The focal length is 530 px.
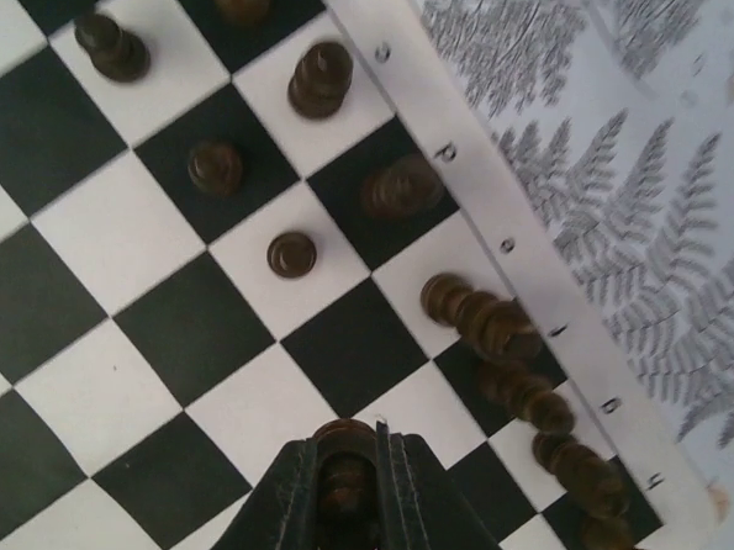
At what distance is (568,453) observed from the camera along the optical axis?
0.574 ft

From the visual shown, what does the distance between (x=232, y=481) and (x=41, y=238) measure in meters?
0.098

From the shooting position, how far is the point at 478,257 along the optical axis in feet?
0.589

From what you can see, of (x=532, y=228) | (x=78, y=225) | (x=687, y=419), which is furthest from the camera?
(x=687, y=419)

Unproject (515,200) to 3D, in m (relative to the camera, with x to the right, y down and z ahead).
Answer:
(0.049, -0.025, 0.179)

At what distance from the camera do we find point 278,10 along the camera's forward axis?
0.520 ft

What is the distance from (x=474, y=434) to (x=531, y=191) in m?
0.087

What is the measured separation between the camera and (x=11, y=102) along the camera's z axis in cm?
14.8

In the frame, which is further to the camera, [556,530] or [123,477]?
[556,530]

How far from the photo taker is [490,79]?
0.175 meters

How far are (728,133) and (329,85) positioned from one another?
0.151 m

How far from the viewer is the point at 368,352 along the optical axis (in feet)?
0.580

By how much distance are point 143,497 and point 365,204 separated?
12.0 centimetres

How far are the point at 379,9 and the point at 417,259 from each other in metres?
0.079

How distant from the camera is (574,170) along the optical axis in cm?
18.4

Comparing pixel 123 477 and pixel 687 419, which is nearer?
pixel 123 477

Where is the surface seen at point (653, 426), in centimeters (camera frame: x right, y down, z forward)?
(10.7, 5.7, 20.1)

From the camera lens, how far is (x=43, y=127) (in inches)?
5.93

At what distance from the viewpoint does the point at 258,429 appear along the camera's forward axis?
17.3cm

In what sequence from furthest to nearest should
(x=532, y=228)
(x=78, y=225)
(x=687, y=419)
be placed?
(x=687, y=419) > (x=532, y=228) > (x=78, y=225)

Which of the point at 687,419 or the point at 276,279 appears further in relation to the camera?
the point at 687,419

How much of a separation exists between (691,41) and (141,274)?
0.656 feet

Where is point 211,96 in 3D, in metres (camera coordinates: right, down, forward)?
(-0.047, -0.054, 0.158)
